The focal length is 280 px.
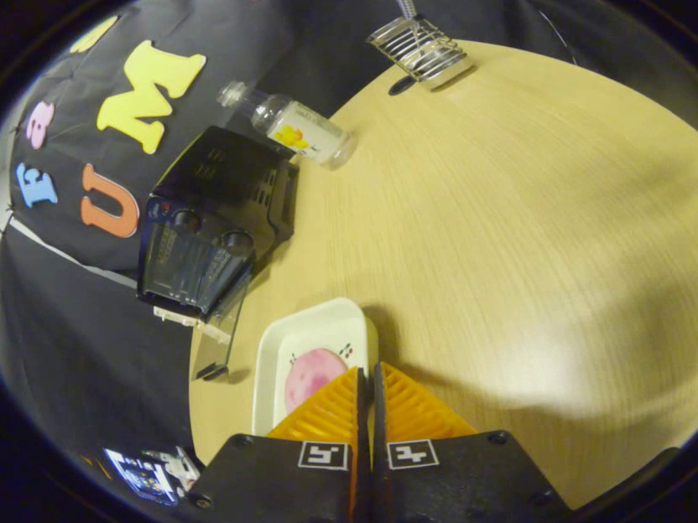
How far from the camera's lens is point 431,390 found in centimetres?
13.4

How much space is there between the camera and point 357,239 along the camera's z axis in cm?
25.2

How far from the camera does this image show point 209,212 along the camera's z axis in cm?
29.7

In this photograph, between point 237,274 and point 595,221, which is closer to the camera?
point 595,221

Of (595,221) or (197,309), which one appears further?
(197,309)

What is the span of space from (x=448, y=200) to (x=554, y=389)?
156mm

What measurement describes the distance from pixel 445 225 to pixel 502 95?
0.159 m

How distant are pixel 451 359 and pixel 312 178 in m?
0.366

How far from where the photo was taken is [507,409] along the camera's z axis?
0.316 feet

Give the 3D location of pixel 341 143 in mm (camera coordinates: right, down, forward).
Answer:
(-11, -172, 320)

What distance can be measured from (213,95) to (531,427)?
79.5 centimetres

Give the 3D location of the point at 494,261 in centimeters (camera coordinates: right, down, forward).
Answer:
(8.3, 0.0, 13.8)

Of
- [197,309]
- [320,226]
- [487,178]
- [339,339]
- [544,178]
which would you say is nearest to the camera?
[544,178]

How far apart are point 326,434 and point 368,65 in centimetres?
69.6

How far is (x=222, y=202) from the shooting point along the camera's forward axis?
1.036ft

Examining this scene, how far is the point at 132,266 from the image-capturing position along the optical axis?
0.871 m

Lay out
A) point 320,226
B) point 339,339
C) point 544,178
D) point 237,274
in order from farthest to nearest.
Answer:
point 237,274, point 320,226, point 339,339, point 544,178

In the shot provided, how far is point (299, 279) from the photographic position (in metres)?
0.311

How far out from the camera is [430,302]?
16.3 centimetres

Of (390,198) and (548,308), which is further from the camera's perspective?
(390,198)

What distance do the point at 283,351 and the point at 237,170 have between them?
30.8cm

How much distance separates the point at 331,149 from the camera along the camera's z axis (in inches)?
12.52

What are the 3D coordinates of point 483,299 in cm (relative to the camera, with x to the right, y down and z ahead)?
(7.4, 2.4, 13.5)
